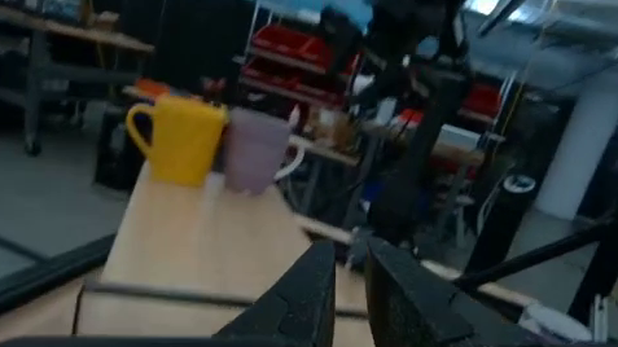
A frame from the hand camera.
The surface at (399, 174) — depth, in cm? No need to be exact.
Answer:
79cm.
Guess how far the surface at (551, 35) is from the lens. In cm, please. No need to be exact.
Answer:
461cm.
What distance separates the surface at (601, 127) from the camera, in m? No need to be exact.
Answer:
4.70m.
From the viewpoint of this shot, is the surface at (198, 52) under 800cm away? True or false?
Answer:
True.
